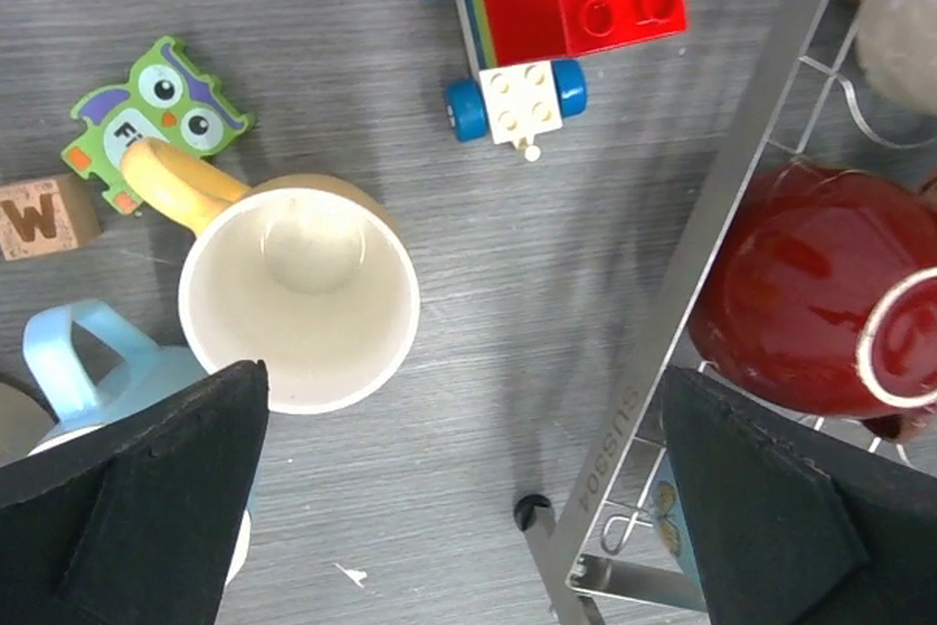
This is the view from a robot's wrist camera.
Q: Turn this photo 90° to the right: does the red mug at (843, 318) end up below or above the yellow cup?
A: below
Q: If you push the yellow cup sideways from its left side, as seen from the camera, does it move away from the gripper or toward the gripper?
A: toward the gripper
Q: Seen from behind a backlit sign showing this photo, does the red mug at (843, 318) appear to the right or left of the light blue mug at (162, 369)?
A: left
